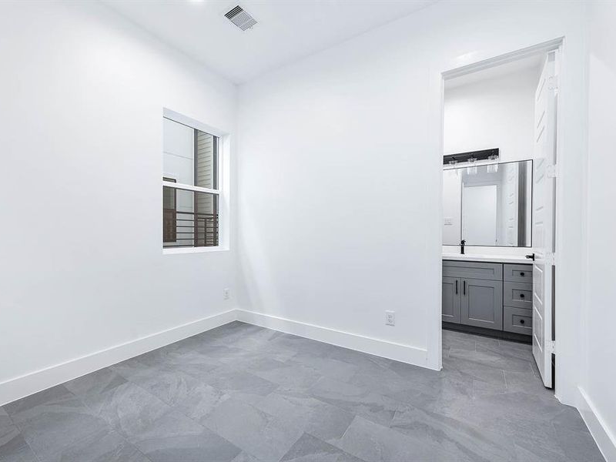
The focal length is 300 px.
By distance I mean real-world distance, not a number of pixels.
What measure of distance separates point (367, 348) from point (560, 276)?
155cm

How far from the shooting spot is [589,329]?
6.01 feet

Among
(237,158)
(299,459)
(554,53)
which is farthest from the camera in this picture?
(237,158)

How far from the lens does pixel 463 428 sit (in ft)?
5.53

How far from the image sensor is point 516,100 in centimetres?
356

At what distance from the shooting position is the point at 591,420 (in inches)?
66.0

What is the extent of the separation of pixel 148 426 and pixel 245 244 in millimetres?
2210

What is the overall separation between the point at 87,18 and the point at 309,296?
3086 mm

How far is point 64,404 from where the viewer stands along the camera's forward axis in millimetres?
1858

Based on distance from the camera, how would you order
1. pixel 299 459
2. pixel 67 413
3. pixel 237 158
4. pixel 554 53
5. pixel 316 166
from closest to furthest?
pixel 299 459
pixel 67 413
pixel 554 53
pixel 316 166
pixel 237 158

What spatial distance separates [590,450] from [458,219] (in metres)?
2.74

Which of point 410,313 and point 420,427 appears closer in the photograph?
point 420,427

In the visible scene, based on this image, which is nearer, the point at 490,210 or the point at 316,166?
the point at 316,166

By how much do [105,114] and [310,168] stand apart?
1.89 m

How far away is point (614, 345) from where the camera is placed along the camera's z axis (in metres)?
1.49

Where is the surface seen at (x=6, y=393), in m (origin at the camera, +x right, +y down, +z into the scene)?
(-1.96, 1.06, 1.87)

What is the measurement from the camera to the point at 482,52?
2.26 meters

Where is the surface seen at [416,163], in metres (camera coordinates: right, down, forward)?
(0.90, -0.57, 2.52)

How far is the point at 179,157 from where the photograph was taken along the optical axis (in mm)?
3533

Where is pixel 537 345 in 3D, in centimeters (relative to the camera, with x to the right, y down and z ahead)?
(185, 92, 245)

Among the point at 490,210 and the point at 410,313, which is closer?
the point at 410,313

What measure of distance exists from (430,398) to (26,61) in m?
3.56

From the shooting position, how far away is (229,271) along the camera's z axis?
3629mm
